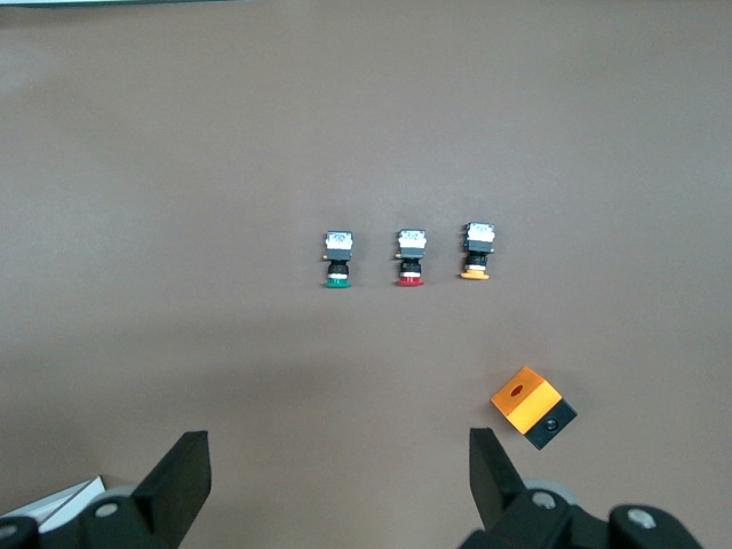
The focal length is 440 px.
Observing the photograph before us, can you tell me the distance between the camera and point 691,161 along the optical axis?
0.631 m

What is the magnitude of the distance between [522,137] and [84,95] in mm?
626

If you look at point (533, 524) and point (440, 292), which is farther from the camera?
point (440, 292)

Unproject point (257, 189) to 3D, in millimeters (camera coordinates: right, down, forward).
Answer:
(-158, -124, 632)

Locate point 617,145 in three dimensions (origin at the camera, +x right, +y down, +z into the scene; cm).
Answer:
(35.6, -18.7, 63.0)

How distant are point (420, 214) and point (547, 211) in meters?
0.183

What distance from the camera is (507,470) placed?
0.387ft

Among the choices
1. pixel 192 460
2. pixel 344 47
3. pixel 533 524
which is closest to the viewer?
pixel 533 524

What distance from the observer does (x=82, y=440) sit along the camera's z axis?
25.58 inches

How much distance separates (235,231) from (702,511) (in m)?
0.812

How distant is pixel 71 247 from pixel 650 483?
0.925m

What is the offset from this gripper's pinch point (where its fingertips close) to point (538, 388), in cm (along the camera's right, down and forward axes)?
(23.2, 8.7, 41.2)

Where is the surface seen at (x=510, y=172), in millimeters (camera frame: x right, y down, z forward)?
(203, -149, 633)

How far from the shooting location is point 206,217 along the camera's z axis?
634 millimetres

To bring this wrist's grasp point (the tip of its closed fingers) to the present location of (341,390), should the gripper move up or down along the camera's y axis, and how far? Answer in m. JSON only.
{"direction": "down", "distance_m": 0.108}

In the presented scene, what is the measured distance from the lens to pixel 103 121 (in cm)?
62.5

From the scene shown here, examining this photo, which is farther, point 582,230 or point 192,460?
point 582,230

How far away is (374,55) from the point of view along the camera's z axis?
0.620m

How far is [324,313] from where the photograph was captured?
2.112ft

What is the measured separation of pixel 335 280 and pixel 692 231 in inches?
20.55

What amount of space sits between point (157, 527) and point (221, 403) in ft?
1.869

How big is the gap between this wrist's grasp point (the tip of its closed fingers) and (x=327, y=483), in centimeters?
55.5

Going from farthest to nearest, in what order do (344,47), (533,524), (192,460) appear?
(344,47) > (192,460) > (533,524)

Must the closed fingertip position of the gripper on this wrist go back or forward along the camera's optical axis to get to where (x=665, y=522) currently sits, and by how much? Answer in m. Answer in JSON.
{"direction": "back", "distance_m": 0.070}

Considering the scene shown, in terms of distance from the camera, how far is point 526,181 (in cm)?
63.3

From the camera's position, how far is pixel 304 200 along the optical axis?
0.633 meters
